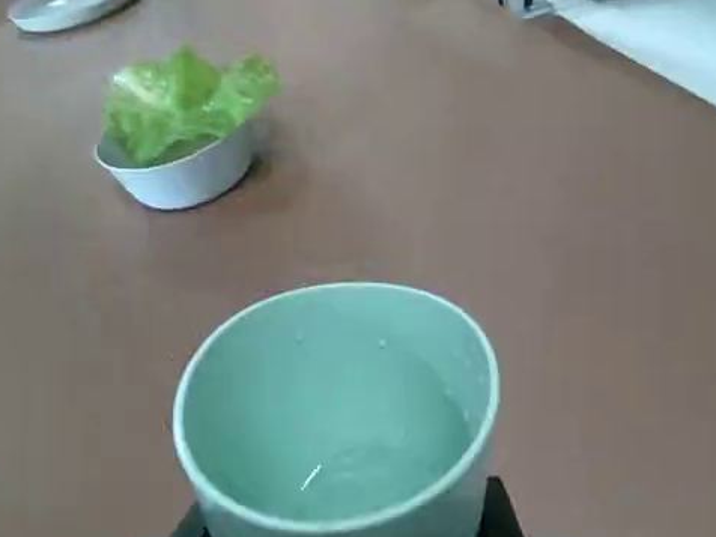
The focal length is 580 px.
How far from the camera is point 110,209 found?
473 mm

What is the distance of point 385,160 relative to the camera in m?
0.44

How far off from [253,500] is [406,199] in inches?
10.99

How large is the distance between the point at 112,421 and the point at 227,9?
0.60m

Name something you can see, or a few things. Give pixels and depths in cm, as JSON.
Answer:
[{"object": "lettuce", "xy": [179, 101], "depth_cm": 45.5}, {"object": "smaller grey dish", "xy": [182, 187], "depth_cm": 42.6}]

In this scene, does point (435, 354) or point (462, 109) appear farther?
point (462, 109)

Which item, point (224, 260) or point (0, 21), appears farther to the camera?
point (0, 21)

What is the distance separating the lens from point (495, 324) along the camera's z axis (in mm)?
309

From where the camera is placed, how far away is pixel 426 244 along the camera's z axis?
36.5 cm

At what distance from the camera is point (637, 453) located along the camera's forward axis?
0.24 metres

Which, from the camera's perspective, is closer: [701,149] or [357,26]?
[701,149]

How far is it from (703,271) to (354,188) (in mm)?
231

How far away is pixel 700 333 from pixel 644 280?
4.3 centimetres

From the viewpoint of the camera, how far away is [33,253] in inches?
17.69

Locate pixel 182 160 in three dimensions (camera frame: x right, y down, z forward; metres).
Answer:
(-0.119, -0.074, 0.407)

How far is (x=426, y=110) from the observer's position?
48.2cm

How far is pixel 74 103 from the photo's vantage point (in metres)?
0.64

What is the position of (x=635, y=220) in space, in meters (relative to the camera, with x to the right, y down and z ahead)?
(0.167, -0.029, 0.342)
